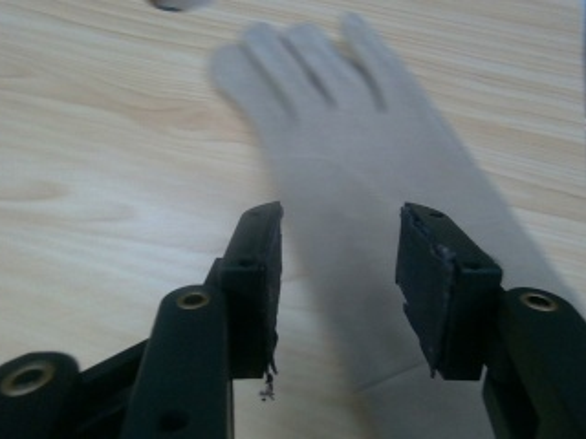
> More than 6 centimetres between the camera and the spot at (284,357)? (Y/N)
Y
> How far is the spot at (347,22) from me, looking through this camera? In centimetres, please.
23.1 centimetres
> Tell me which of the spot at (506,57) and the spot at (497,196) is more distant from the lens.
The spot at (506,57)
